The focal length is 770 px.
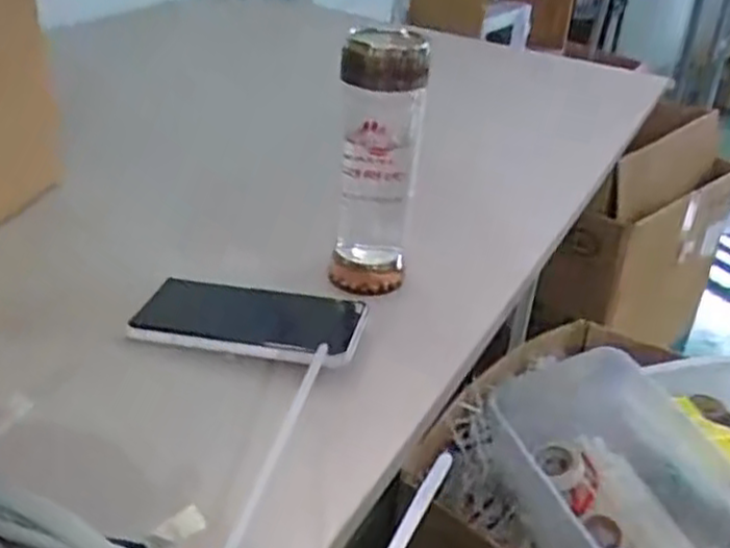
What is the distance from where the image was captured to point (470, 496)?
3.046 feet

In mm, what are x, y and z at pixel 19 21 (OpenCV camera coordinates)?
(-287, -210, 639)

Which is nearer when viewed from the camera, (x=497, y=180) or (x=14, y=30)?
(x=14, y=30)

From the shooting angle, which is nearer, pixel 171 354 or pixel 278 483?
pixel 278 483

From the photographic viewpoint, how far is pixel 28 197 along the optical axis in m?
0.65

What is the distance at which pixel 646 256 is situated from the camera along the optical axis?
1652mm

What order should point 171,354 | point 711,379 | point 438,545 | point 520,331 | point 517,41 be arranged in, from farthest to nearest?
point 517,41 → point 520,331 → point 711,379 → point 438,545 → point 171,354

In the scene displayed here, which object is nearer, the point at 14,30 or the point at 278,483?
the point at 278,483

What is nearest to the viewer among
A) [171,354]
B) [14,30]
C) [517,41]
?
[171,354]

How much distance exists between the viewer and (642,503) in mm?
872

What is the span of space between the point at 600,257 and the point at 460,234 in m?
0.40

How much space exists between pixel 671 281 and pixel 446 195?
0.55 metres

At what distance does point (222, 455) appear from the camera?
0.47 metres

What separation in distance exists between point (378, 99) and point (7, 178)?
32.0 centimetres

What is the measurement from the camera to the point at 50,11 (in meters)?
1.93

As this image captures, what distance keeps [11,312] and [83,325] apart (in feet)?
0.22

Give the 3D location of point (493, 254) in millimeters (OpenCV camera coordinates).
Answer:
(329, -50, 1983)

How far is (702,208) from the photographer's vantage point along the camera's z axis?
65.82 inches

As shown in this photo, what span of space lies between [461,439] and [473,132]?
70.3 cm

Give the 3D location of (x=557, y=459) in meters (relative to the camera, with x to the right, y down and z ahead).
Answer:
(0.231, 0.222, 0.923)

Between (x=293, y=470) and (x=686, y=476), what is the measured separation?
593 millimetres

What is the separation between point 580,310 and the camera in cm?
168.8

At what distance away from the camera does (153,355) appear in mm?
520
